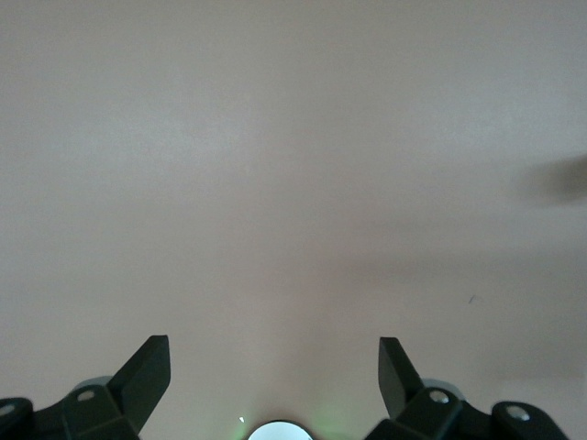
[request] The point at [246, 160] and the point at [500, 46]: distance in cm? Number only.
[reply] 49.5
[request] How far off is the point at [246, 160] from whoever took this picture in cm? Number only.
[reply] 65.2
[request] How far is the point at [340, 285] from me, looking through this camera in cm? Number only.
[reply] 69.0
[request] Please estimate how far the point at [340, 285] lies from the point at [227, 150]. Report lengths in cm. Number only.
[reply] 33.3
[request] The point at [500, 46]: more than 100 centimeters from the lens or not?
[reply] no
[request] How far is the point at [21, 203] from the point at [457, 259] in cm? Number only.
[reply] 83.3
[request] Tell me how far into the scene the point at [246, 418] sits, measured from the camera. Report lengths in cm. Number only.
[reply] 73.4
[request] Give me the depth of the point at [21, 203]. Report lengths in cm. Number only.
[reply] 66.1
